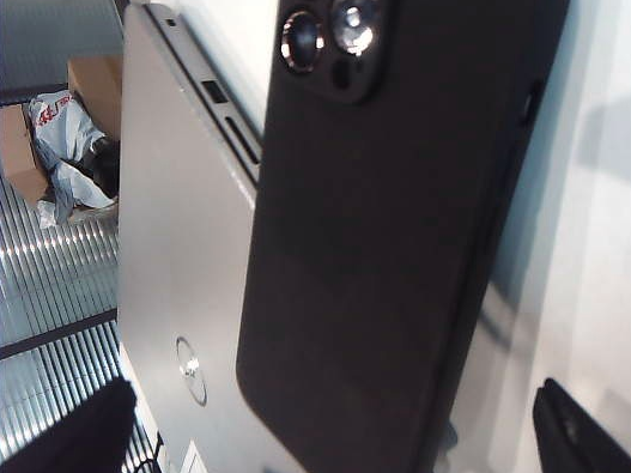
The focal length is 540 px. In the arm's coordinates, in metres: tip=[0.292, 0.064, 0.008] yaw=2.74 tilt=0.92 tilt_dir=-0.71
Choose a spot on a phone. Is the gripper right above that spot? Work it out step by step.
Phone: pixel (422, 13)
Where the gripper would land: (536, 302)
Error right in the picture ≈ -0.026 m
Error up in the picture ≈ 0.065 m
Picture right, in the arm's axes = (cos(yaw), sin(yaw)) = (cos(2.74), sin(2.74)) = (-0.920, 0.391)
Picture up, in the arm's axes = (-sin(yaw), cos(yaw)) = (-0.391, -0.920)
Move = error right × picture right + error up × picture up = -0.026 × (-0.920, 0.391) + 0.065 × (-0.391, -0.920) = (-0.001, -0.070) m
New position = tip + move = (0.292, 0.064) + (-0.001, -0.070) = (0.291, -0.006) m
Distance to move = √((-0.001)² + (-0.070)²) = 0.070 m
Lined up (within 0.02 m)? 0.070 ≥ 0.02, so no
